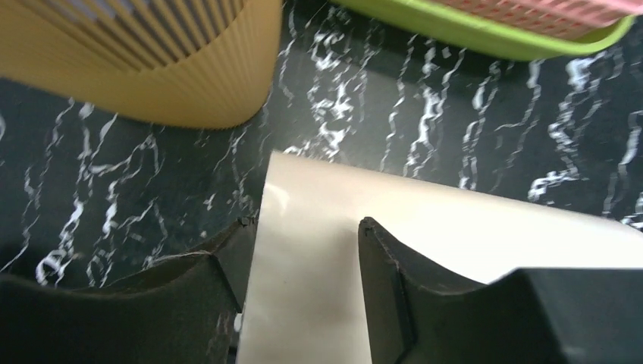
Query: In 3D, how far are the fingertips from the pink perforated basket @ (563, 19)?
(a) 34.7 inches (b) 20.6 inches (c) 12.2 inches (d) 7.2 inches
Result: c
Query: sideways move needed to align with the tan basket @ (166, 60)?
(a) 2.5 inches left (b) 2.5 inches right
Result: a
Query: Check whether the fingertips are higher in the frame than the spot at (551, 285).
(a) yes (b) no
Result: a
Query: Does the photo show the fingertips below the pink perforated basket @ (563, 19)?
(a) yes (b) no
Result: a
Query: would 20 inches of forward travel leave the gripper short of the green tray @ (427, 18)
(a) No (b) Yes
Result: a
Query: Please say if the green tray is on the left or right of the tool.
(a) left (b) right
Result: b
